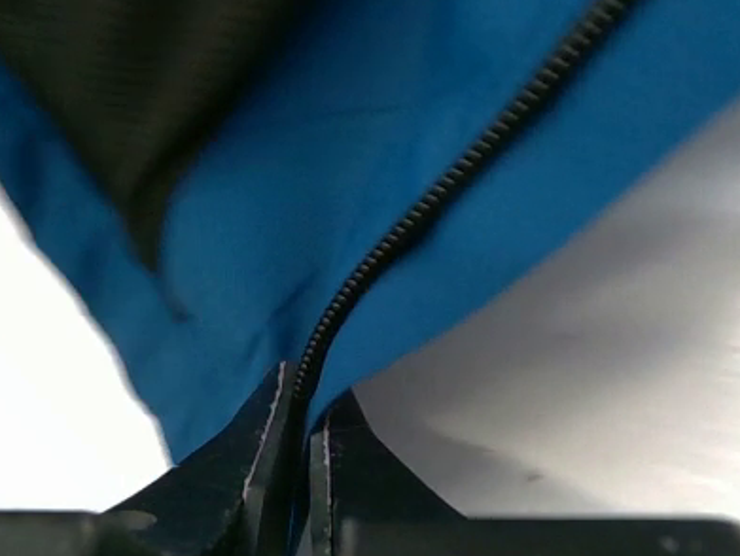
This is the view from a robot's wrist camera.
What's the depth of the spot at pixel (460, 502) in this frame? Round it. Reply in plain English.
Along the camera's viewing axis, the spot at pixel (460, 502) is 6 inches out.
What's the depth of the spot at pixel (390, 345) in this frame? Round it. Reply in plain English.
Along the camera's viewing axis, the spot at pixel (390, 345) is 5 inches out.
What's the depth of the spot at pixel (527, 244) in this frame? Round it. Reply in plain English.
Along the camera's viewing axis, the spot at pixel (527, 244) is 5 inches out.
What's the depth of the spot at pixel (231, 449) in this frame? Round it. Reply in plain English.
Along the camera's viewing axis, the spot at pixel (231, 449) is 4 inches out.
What's the depth of the spot at pixel (290, 142) in this frame? Round it. Reply in plain English.
Along the camera's viewing axis, the spot at pixel (290, 142) is 7 inches out.
